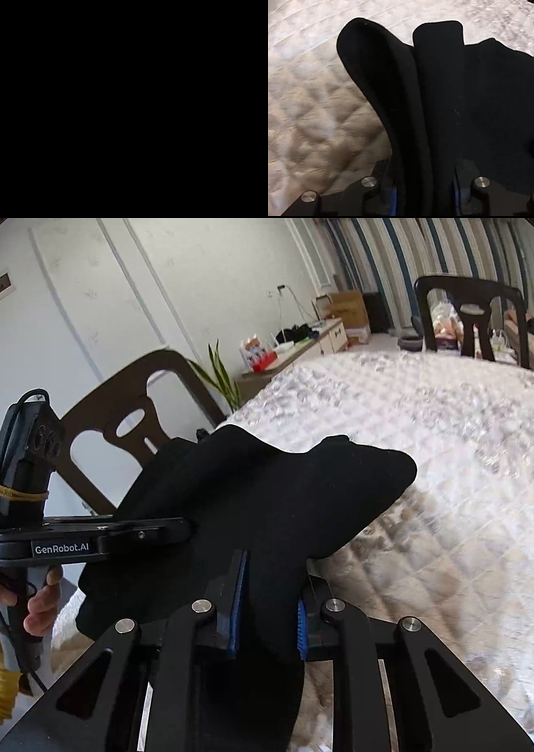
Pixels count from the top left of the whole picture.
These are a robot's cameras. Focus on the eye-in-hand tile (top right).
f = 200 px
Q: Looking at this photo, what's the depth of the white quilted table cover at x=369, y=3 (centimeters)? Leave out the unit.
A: 25.2
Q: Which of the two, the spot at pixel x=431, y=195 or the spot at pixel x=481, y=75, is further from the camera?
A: spot at pixel x=481, y=75
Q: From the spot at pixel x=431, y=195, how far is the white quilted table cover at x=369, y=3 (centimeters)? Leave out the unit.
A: 25.5
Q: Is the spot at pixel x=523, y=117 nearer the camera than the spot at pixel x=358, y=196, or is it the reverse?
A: spot at pixel x=358, y=196
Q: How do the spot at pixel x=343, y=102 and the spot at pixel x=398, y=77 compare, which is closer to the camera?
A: spot at pixel x=398, y=77
